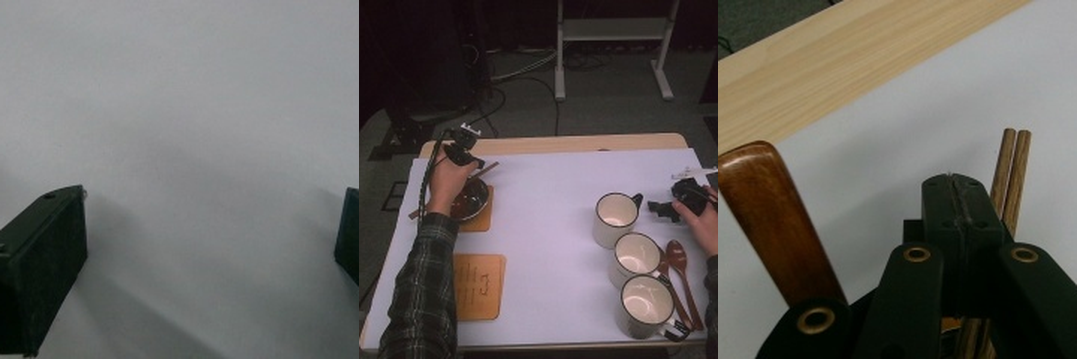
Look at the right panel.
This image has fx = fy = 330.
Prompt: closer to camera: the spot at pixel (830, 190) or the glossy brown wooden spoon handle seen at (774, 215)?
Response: The glossy brown wooden spoon handle seen at (774, 215).

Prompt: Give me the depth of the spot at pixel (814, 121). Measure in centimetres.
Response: Roughly 18.8 cm.

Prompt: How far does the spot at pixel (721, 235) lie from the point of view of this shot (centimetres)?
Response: Roughly 17.1 cm.

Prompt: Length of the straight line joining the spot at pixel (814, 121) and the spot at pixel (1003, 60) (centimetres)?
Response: Roughly 11.7 cm.

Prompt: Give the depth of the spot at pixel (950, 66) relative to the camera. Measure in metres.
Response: Roughly 0.193 m.

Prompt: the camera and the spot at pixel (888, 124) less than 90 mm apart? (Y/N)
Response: N.

